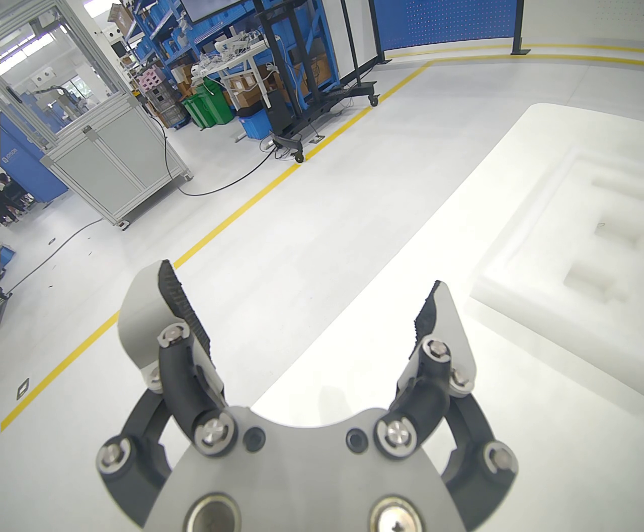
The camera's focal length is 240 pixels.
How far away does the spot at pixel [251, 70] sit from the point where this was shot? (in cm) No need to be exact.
208
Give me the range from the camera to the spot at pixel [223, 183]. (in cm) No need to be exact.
222
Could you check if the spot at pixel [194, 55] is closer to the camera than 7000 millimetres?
Yes
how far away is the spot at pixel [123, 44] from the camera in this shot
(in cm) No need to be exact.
394
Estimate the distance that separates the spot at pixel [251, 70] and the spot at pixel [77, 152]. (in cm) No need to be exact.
166
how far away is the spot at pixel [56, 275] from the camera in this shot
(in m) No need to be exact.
2.24
